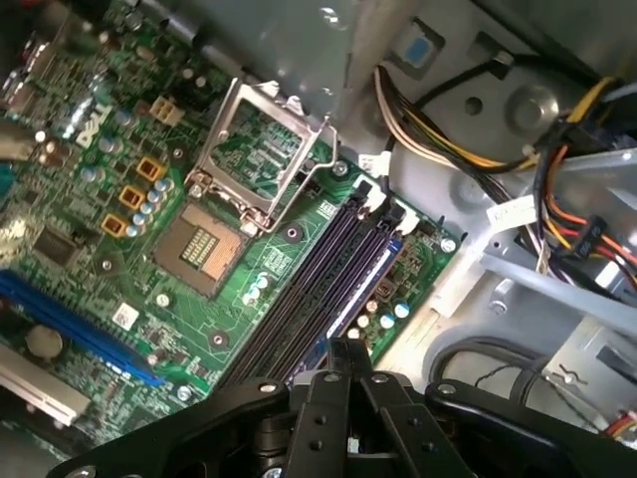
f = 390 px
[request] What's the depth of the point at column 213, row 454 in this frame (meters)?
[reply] 0.094
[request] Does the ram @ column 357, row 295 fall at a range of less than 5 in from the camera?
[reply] no
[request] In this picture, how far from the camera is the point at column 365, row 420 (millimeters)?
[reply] 110
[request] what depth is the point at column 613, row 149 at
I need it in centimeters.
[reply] 14.5
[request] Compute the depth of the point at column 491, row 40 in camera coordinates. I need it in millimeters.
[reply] 210
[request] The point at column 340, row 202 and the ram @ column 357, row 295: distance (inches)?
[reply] 2.0
